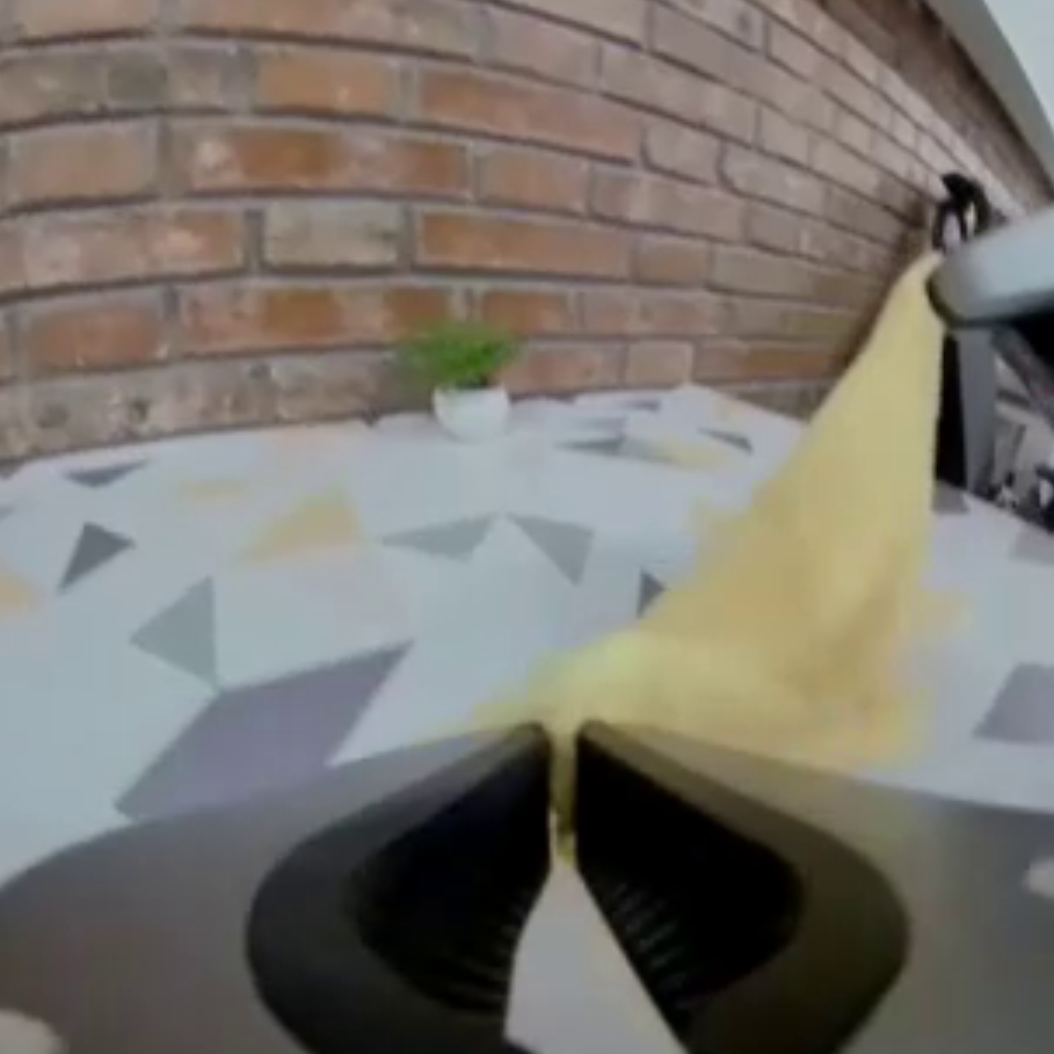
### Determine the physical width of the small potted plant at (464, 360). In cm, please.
7.4 cm.

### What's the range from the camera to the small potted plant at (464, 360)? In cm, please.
39.4 cm.

